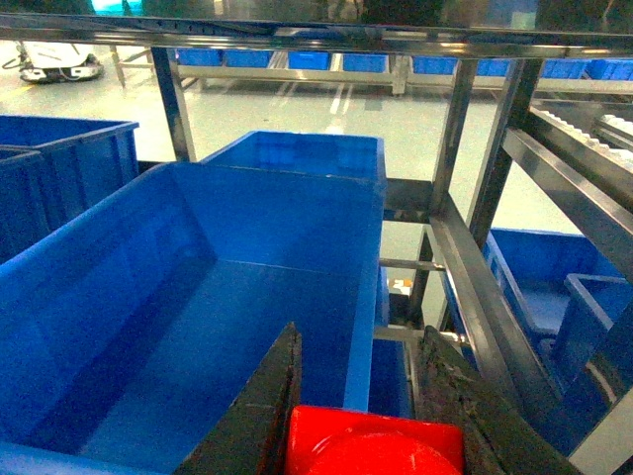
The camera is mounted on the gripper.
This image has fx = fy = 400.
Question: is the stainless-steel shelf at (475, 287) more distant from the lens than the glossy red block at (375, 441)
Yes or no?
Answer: Yes.

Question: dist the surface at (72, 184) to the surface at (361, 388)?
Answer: 82.3cm or so.

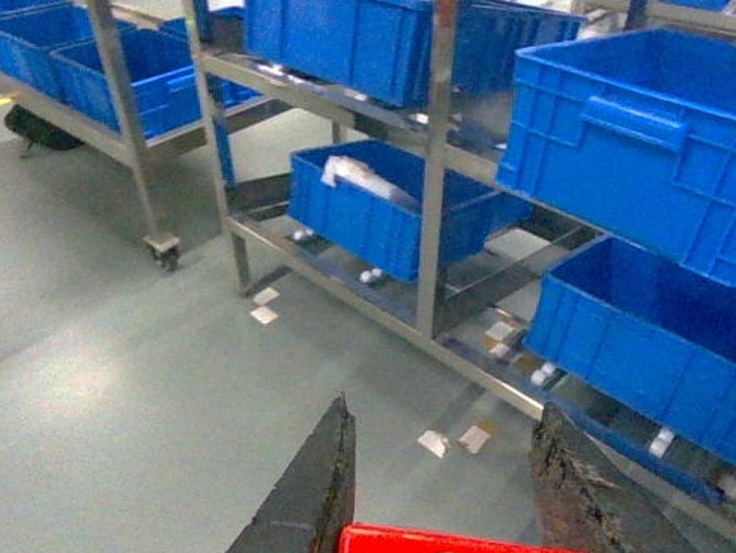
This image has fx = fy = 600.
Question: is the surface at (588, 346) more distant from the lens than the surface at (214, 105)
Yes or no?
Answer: No.

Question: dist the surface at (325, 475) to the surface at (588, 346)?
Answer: 106.9cm or so.

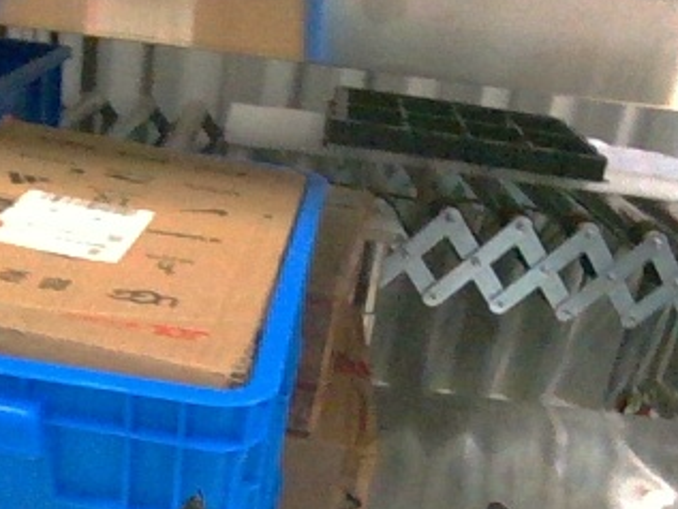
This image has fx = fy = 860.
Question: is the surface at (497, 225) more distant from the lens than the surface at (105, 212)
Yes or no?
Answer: Yes.

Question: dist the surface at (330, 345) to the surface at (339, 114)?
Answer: 74.2cm or so.

